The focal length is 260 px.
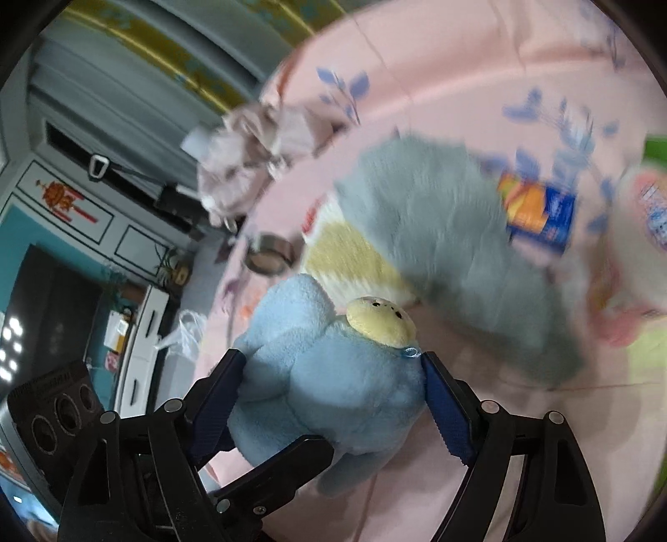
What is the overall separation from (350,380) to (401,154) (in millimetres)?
166

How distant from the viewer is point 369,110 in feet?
1.399

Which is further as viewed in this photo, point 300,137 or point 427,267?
point 300,137

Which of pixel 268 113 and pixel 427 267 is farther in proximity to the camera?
pixel 268 113

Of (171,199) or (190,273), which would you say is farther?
(190,273)

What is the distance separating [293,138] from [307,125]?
43mm

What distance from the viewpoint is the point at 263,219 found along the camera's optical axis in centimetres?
46.2

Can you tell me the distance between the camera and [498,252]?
0.166 m

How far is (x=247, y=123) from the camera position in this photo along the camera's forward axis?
424 mm

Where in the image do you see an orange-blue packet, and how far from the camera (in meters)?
[537, 209], 0.137 meters

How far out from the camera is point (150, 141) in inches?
39.75

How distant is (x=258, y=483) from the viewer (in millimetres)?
68

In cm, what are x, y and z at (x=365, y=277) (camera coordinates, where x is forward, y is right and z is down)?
(20.5, 2.7, -0.6)

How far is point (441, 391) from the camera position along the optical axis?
8.8cm

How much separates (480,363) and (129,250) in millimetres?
2469

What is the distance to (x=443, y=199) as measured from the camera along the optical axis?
0.549ft

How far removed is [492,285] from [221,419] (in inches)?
7.34

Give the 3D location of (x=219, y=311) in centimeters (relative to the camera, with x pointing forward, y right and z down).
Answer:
(42.1, -19.6, 4.6)
